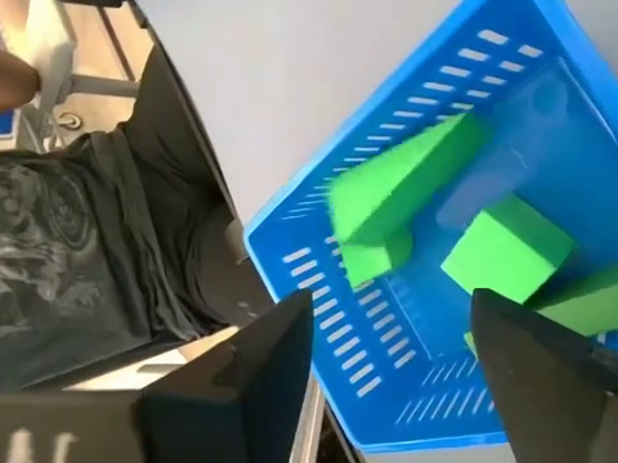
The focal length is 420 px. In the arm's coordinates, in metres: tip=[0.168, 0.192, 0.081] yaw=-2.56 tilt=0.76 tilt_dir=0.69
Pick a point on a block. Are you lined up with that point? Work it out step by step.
Block: at (511, 250)
Going straight down, the gripper lands at: (480, 244)
Error right in the image: about 0.010 m
Error up in the image: about 0.001 m
Image right, in the arm's axes = (cos(yaw), sin(yaw)) = (cos(-2.56), sin(-2.56)) = (-0.836, -0.549)
Image up, in the arm's axes = (-sin(yaw), cos(yaw)) = (0.549, -0.836)
Move = error right * image right + error up * image up = 0.010 * (-0.836, -0.549) + 0.001 * (0.549, -0.836) = (-0.008, -0.006) m
Target = tip + move = (0.168, 0.192) + (-0.008, -0.006) = (0.160, 0.186) m
Distance to move = sqrt((-0.008)^2 + (-0.006)^2) = 0.010 m
Lined up (within 0.02 m)? 0.010 < 0.02, so yes
